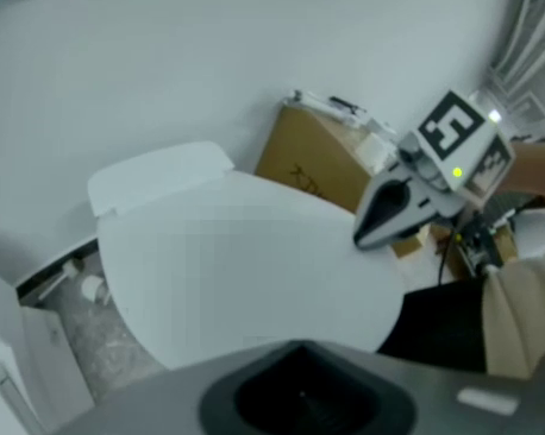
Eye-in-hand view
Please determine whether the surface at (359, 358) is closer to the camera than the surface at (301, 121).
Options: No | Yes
Yes

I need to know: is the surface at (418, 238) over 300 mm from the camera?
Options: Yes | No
Yes

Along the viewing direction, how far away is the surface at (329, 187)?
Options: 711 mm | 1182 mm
711 mm

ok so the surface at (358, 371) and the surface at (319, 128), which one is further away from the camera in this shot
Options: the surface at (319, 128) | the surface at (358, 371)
the surface at (319, 128)

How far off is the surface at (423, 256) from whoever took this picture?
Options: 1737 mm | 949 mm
1737 mm

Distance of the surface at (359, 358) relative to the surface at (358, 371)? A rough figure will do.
16 mm

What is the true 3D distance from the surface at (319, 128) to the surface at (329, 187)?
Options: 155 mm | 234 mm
234 mm

